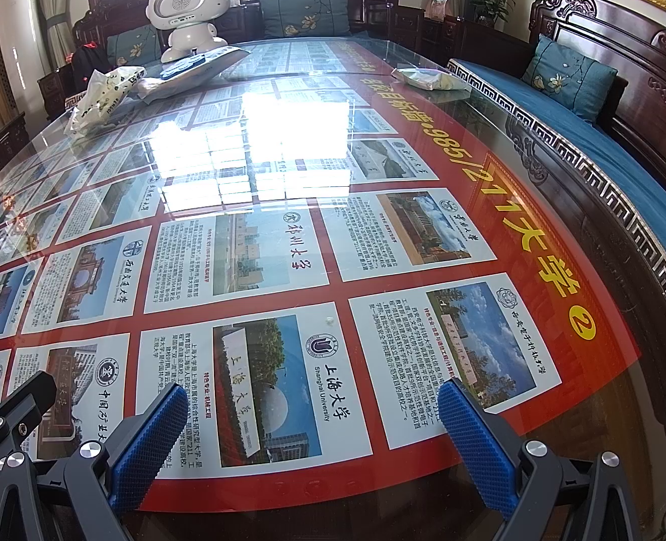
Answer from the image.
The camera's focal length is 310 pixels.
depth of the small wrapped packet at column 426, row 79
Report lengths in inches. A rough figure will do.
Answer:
15
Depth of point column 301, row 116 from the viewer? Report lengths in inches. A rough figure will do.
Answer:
12
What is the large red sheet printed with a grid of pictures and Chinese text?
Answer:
a poster about universities
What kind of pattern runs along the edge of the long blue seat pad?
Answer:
a Greek key (meander) pattern
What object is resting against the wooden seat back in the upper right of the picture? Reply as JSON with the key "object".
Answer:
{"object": "cushion"}
